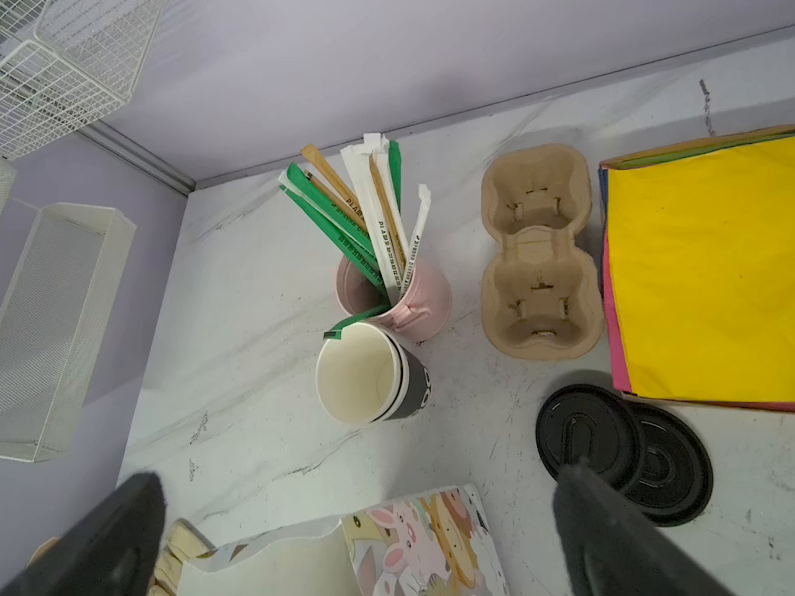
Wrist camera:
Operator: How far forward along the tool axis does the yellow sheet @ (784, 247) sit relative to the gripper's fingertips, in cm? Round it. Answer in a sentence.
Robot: The forward offset of the yellow sheet @ (784, 247) from the gripper's fingertips along the gripper's pointing direction is 23 cm.
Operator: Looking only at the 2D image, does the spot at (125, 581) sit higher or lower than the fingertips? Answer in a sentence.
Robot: The spot at (125, 581) is lower in the 2D image.
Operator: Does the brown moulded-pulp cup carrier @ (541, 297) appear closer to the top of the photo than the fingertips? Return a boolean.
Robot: True.
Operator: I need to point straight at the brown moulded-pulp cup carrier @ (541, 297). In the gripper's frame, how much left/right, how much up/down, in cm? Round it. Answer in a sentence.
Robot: The sideways and vertical offset from the gripper's axis to the brown moulded-pulp cup carrier @ (541, 297) is 19 cm right and 14 cm down.
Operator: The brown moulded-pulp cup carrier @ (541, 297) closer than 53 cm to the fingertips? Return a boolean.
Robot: true
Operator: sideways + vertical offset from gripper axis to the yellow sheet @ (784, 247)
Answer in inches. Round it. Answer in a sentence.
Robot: The alignment correction needed for the yellow sheet @ (784, 247) in gripper coordinates is 13 in right and 2 in down.
